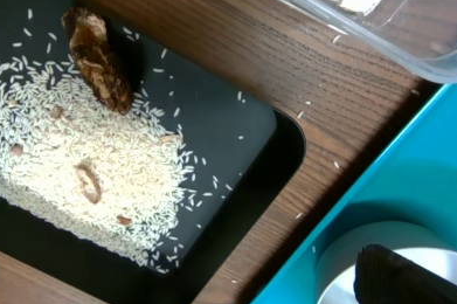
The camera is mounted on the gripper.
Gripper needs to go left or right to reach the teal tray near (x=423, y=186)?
right

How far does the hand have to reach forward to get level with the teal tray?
approximately 0.147 metres

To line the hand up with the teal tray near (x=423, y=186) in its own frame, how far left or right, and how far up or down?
0.172 metres right, then 0.082 metres down

